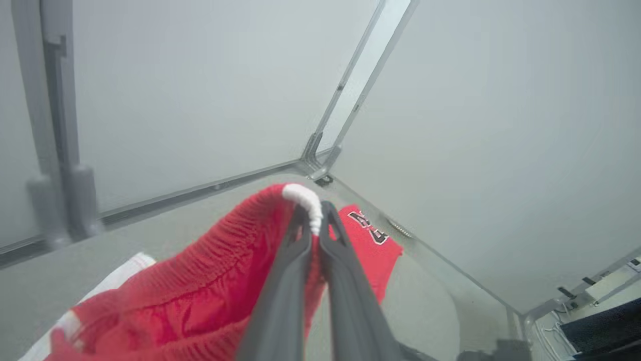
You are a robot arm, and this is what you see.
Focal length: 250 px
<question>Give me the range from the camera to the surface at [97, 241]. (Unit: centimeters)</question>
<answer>That's 29.6 centimeters.</answer>
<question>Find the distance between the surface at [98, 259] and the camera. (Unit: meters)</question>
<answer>Roughly 0.277 meters from the viewpoint.</answer>
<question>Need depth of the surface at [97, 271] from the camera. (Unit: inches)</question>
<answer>Roughly 10.4 inches.</answer>
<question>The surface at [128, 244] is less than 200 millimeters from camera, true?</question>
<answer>No.</answer>
